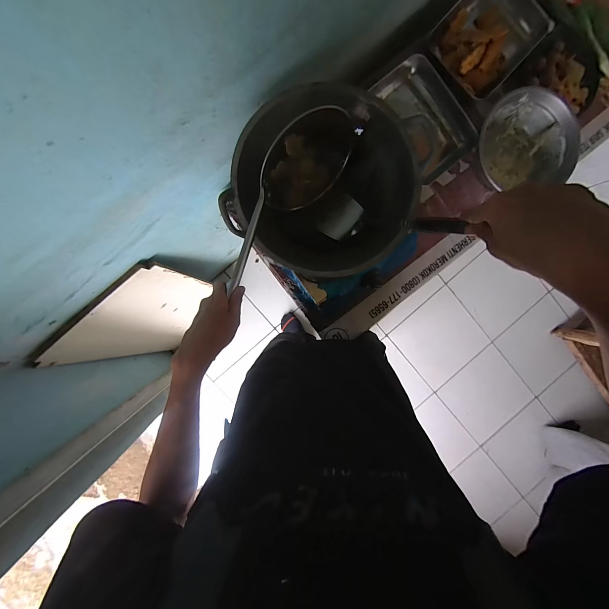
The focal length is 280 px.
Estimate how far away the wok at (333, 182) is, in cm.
54.3
